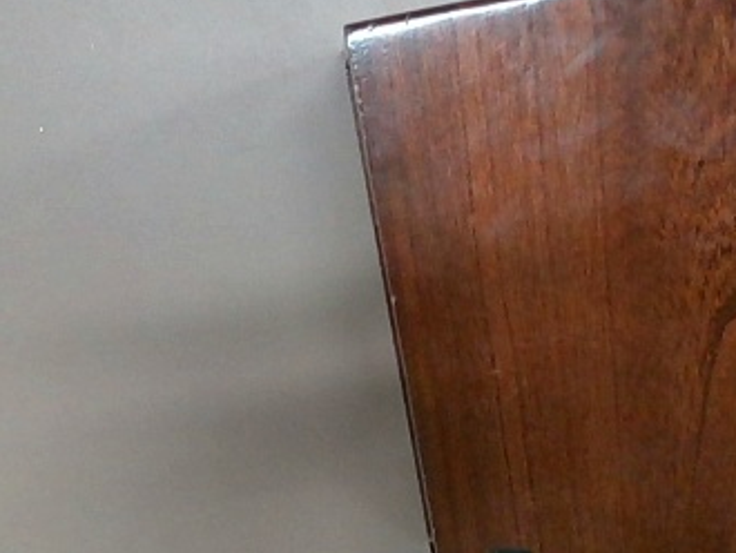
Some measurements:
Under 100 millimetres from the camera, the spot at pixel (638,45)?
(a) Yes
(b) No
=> (b) No
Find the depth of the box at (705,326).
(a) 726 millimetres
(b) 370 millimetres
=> (b) 370 millimetres
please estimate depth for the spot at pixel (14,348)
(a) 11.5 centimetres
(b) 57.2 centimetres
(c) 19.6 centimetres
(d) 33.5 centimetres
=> (b) 57.2 centimetres
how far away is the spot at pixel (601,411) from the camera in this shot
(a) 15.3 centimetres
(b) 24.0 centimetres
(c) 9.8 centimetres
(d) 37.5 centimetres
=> (d) 37.5 centimetres
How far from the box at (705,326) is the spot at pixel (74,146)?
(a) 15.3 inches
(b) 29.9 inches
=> (a) 15.3 inches
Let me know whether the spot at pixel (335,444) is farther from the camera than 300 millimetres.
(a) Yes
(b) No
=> (a) Yes
